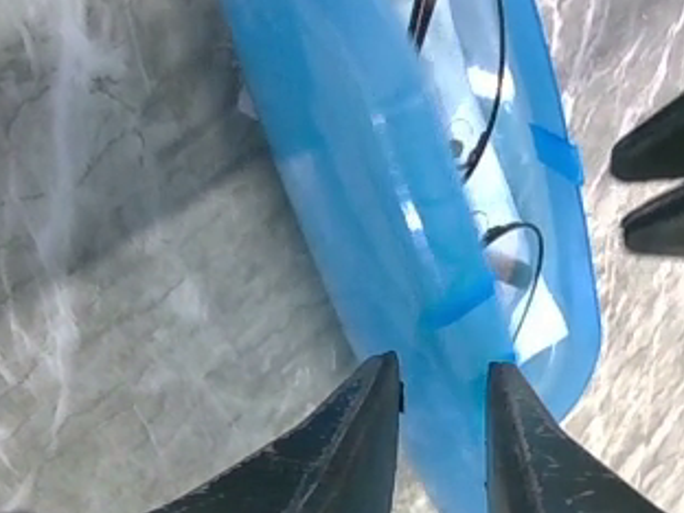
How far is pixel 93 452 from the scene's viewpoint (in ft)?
0.63

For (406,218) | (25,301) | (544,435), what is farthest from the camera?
(25,301)

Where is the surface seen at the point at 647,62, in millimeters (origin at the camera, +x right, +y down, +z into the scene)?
(101, -64, 274)

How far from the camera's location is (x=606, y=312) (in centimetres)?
29.5

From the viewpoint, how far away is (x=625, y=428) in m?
0.32

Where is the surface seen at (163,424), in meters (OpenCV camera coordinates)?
(-0.039, 0.038, 0.201)

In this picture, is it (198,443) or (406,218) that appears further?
(198,443)

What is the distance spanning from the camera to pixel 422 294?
6.02 inches

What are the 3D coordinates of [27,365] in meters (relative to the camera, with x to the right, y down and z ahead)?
(-0.061, 0.021, 0.179)

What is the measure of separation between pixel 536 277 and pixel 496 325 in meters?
0.07

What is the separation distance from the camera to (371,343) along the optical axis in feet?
0.56

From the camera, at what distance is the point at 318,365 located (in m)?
0.22

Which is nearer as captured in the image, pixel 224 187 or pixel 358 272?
pixel 358 272

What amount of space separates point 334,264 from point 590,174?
0.436 ft

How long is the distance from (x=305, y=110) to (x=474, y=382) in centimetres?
5.8

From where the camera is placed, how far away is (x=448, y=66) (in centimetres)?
19.5

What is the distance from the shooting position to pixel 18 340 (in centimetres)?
17.7

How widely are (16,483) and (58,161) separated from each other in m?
0.07

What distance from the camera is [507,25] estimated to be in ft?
0.66

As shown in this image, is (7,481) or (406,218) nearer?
(406,218)

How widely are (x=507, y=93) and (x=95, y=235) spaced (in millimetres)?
98

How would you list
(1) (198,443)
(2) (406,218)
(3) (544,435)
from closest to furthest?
(3) (544,435)
(2) (406,218)
(1) (198,443)

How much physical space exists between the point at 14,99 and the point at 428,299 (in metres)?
0.08
